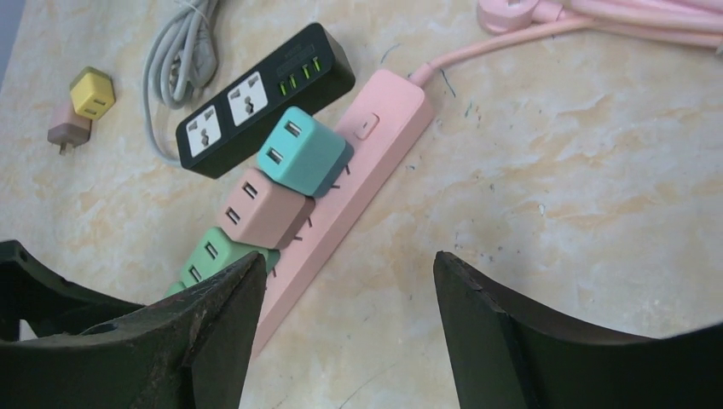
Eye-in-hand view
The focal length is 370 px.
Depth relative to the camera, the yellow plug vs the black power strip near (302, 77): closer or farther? farther
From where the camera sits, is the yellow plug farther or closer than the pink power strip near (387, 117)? farther
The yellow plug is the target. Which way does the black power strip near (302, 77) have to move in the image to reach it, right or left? left
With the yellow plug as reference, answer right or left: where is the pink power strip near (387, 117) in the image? right
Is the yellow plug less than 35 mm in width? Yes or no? no
